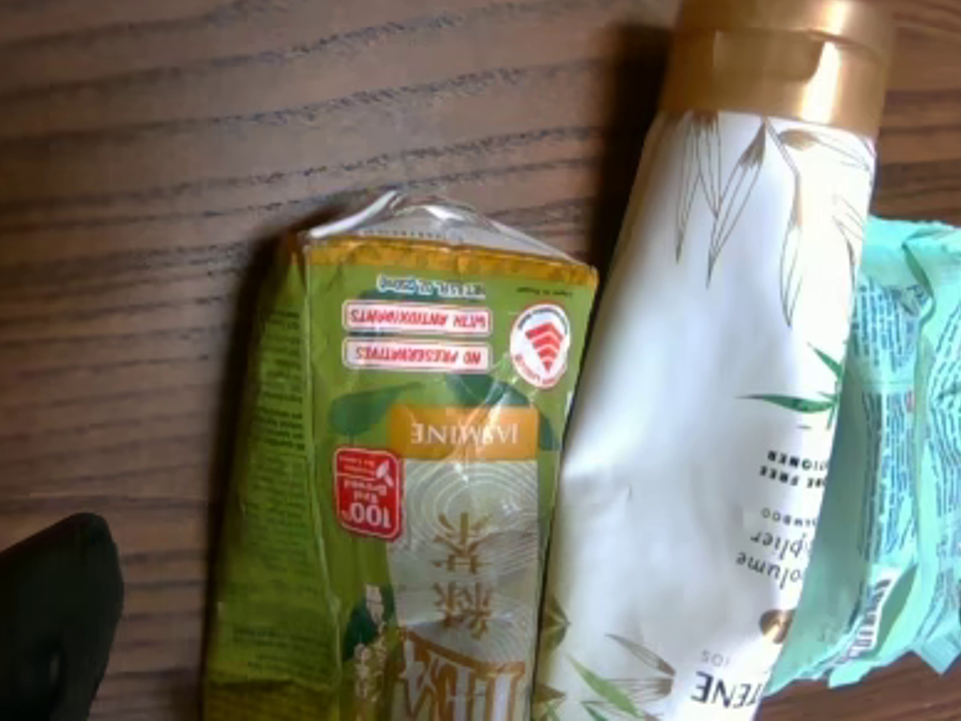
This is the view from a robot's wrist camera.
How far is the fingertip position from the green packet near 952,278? 158 millimetres
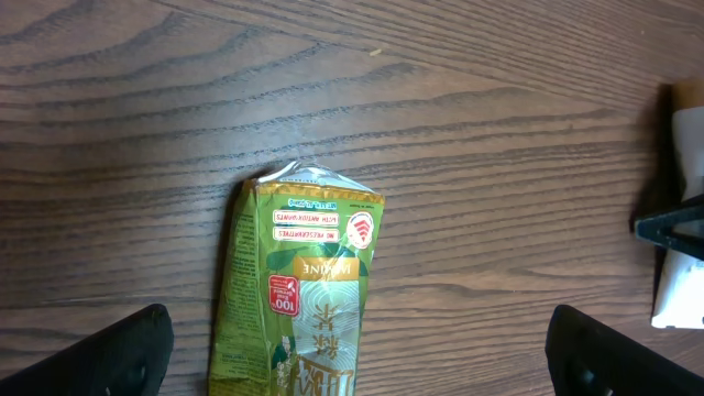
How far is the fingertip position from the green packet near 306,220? 47 millimetres
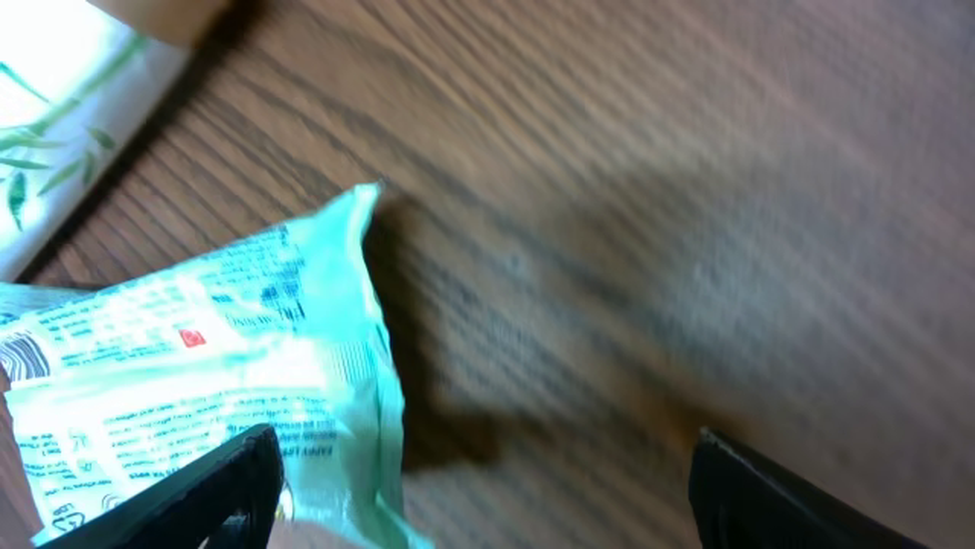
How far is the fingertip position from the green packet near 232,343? 67 millimetres
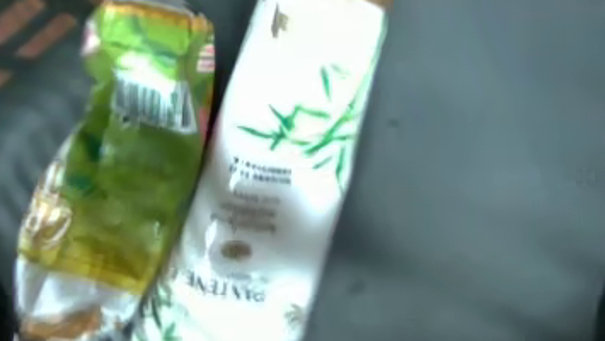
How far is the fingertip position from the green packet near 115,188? 115 millimetres
